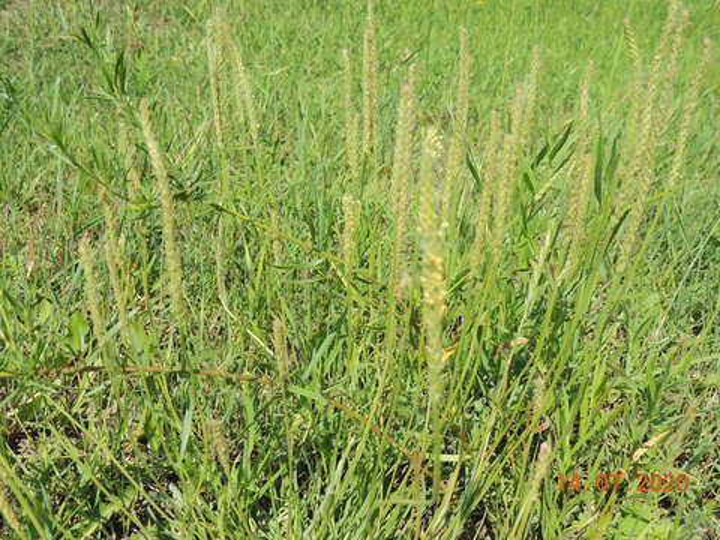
The vector from the dry grass stalk at (431, 296) to the slender flower spike at (167, 213) has a length of 18.9 centimetres.
Side to side, the width of the dry grass stalk at (431, 296) is about 0.9 centimetres.
From the camera's viewpoint, the closer of the dry grass stalk at (431, 296) and the slender flower spike at (167, 213) is the dry grass stalk.
Along its longest axis, the slender flower spike at (167, 213) measures 14.1 centimetres.
